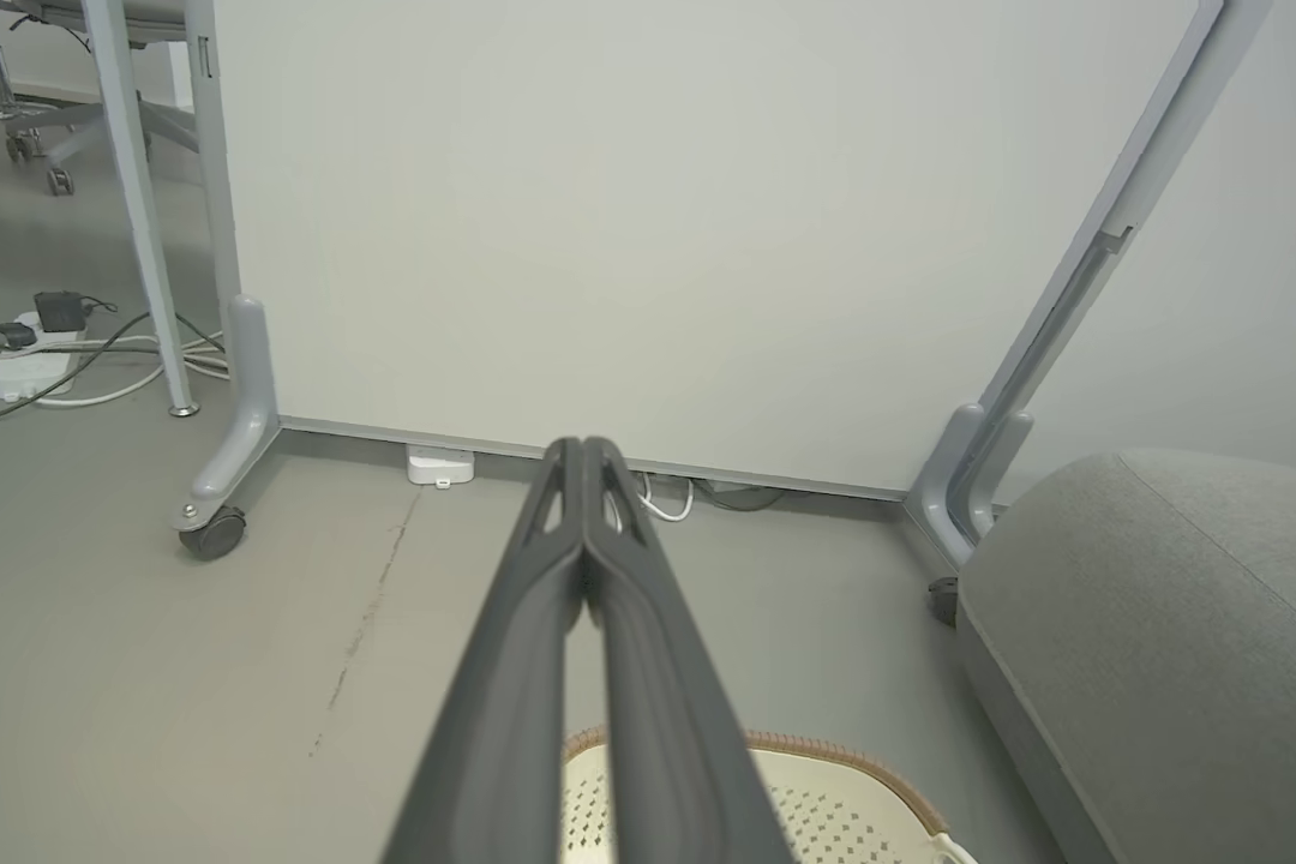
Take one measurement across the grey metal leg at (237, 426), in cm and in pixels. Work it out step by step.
Actual span: about 23.7 cm
Endpoints: (214, 516), (265, 322)
Span in the image = sqrt((265 - 214)^2 + (516 - 322)^2) = 201 px
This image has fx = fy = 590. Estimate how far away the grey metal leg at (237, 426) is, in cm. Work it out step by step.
Distance from the camera = focal length * actual span / span in the image = 590 * 23.7 / 201 = 69.6 cm
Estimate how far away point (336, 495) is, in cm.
78.0
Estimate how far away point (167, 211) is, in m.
1.638
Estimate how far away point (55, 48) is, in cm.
226.4
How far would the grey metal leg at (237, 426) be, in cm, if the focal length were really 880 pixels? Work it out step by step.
Distance from the camera = focal length * actual span / span in the image = 880 * 23.7 / 201 = 103.8 cm
